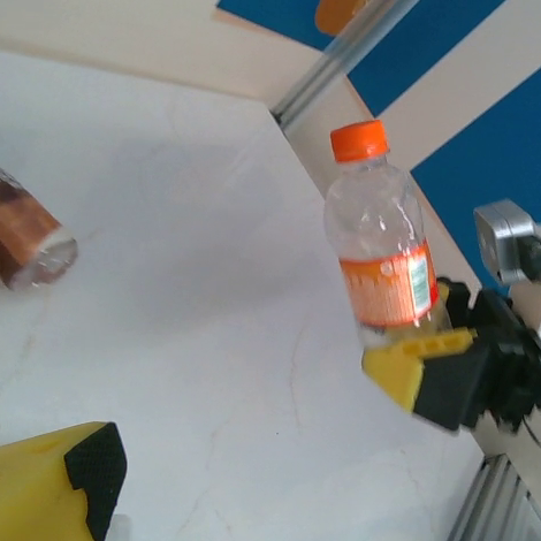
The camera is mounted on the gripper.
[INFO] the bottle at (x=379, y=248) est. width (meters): 0.052
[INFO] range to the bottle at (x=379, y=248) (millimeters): 249
